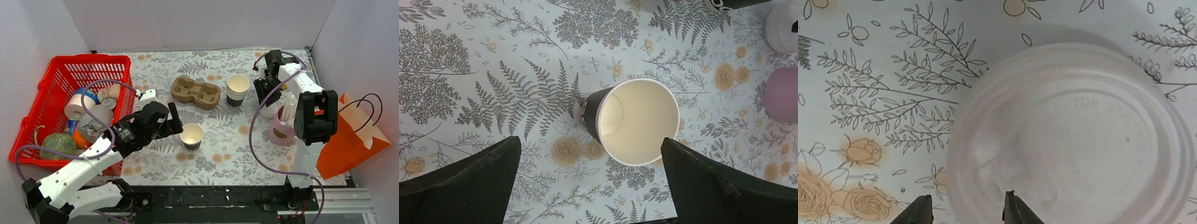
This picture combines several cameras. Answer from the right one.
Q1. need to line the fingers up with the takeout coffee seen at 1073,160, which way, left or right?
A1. right

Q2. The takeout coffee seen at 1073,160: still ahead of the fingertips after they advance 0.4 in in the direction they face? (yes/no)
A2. yes

